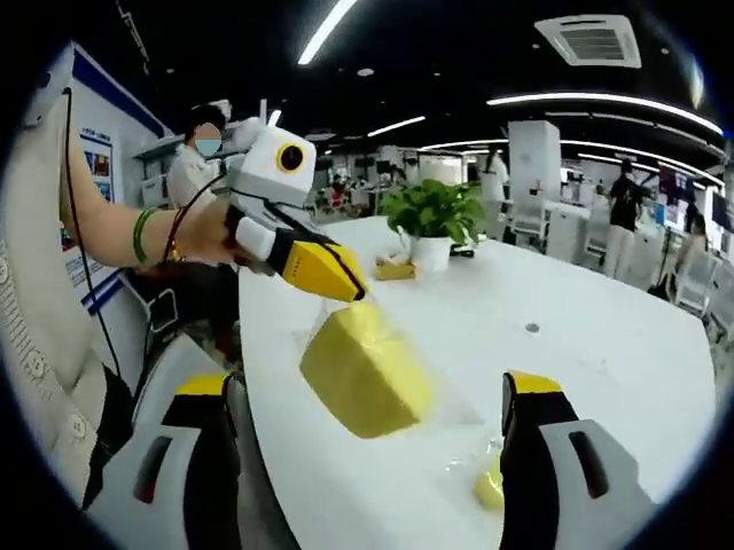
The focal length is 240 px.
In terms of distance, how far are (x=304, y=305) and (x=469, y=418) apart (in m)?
0.540

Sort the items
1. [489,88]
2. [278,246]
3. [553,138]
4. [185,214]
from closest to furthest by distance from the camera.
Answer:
[278,246], [185,214], [489,88], [553,138]

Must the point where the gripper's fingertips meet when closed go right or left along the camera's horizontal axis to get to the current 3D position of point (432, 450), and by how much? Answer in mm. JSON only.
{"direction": "right", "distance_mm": 77}

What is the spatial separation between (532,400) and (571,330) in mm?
566

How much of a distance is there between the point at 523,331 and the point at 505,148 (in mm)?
5757

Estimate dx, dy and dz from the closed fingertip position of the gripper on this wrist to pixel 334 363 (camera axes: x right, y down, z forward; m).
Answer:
(-0.034, 0.004, 0.020)

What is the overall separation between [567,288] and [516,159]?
16.614 feet

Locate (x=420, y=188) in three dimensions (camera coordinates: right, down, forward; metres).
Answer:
(0.171, -0.275, 0.759)

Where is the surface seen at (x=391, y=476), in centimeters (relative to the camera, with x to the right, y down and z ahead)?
(3.0, 26.6, 22.9)

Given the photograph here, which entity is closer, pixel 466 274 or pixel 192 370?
pixel 192 370

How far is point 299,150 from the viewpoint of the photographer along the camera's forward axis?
7.59 inches

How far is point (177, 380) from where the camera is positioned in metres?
0.241

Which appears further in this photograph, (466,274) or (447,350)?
(466,274)

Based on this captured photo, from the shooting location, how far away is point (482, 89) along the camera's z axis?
287.1cm

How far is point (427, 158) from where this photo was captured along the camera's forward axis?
5396 millimetres

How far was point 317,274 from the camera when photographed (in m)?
0.145

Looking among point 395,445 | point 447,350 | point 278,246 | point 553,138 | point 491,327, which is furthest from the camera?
point 553,138

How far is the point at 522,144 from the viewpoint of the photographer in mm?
3970

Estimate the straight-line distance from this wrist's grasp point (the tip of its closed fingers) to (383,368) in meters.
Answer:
0.005

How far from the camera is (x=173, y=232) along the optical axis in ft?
0.691

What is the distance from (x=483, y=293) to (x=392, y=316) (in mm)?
287

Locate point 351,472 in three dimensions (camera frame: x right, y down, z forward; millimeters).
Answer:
(-23, 267, 238)

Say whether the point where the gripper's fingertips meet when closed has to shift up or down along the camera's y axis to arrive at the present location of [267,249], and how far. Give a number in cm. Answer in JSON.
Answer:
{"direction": "up", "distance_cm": 7.0}

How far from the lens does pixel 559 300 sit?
1.800ft

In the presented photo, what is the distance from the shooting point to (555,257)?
2.377 m

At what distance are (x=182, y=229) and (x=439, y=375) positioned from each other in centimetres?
45.3

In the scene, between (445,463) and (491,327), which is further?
(491,327)
